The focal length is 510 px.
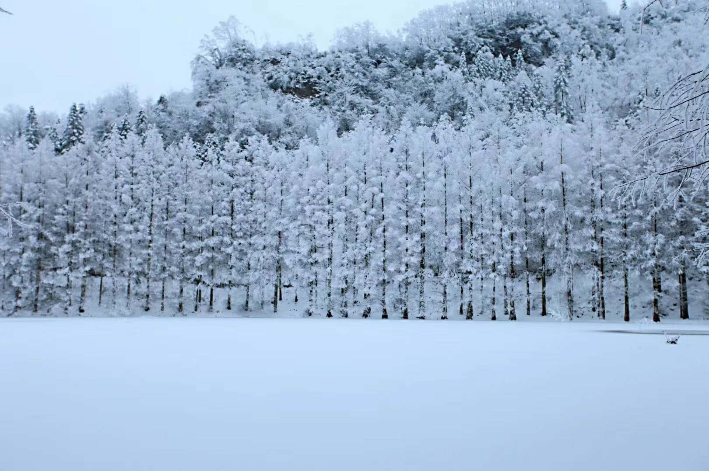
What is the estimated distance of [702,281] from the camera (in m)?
35.9

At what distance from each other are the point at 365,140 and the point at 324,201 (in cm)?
592

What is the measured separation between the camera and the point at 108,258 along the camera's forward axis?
3978cm

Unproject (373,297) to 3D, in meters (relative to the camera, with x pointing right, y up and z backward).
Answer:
(1.44, -4.59, -37.44)

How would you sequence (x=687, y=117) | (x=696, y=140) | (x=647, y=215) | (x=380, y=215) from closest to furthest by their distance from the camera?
1. (x=687, y=117)
2. (x=696, y=140)
3. (x=647, y=215)
4. (x=380, y=215)

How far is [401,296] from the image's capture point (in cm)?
3728

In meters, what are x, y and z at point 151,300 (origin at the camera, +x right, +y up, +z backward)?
(-16.60, -5.31, -41.28)

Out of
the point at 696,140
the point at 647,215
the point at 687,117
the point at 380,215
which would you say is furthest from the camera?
the point at 380,215

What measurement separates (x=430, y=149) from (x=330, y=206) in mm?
8704

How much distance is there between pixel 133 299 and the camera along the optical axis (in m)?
41.3

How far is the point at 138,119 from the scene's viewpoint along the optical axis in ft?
255

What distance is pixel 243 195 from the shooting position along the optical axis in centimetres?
4188

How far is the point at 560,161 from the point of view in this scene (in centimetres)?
3503

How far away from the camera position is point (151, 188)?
1615 inches

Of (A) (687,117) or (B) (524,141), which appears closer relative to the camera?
(A) (687,117)

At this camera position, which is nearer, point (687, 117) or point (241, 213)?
point (687, 117)

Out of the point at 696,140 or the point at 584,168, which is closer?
the point at 696,140

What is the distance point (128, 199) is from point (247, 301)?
12335mm

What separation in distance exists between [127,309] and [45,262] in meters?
7.52

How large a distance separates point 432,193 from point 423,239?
12.4ft

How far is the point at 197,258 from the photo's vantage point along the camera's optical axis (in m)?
39.3

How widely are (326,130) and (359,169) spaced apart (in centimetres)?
530

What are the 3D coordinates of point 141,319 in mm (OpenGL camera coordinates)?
(-14327, -5628, -33938)
